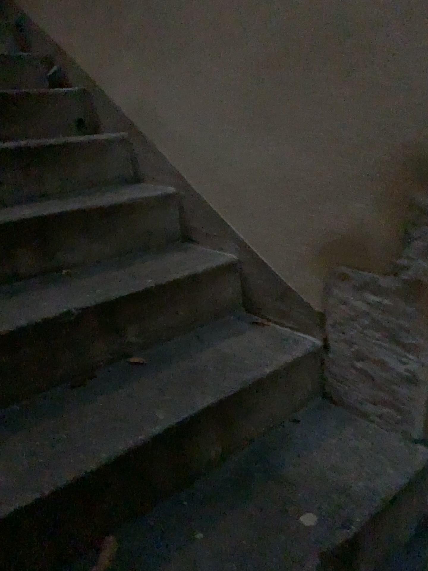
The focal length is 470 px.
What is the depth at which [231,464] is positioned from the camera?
1.10 m

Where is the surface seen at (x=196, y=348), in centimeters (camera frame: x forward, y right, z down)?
(130, -5, 19)

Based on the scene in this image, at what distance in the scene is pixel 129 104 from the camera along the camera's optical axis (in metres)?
1.77

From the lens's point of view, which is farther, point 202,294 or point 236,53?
point 202,294

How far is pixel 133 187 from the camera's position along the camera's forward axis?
1.66 meters

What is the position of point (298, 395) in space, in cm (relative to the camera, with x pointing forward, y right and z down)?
(127, 23, 31)

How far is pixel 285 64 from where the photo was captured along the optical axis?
1141 millimetres

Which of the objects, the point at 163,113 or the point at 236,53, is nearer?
the point at 236,53

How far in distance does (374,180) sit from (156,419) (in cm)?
70

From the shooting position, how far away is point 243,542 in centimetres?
90

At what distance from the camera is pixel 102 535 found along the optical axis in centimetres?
92

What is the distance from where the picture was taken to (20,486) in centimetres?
83

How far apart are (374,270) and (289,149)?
1.21 ft

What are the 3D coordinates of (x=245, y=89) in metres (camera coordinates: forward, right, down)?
(1.27, 0.09, -0.51)

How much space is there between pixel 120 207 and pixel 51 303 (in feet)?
1.61

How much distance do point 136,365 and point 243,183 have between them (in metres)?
0.59

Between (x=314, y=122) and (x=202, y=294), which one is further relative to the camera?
(x=202, y=294)

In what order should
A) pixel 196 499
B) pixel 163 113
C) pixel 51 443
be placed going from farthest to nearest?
pixel 163 113 > pixel 196 499 > pixel 51 443

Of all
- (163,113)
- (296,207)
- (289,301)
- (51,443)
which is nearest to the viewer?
(51,443)

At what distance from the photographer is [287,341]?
1.30 metres

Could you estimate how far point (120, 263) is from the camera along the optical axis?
150 centimetres

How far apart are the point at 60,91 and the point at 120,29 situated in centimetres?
42

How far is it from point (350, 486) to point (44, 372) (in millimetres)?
739
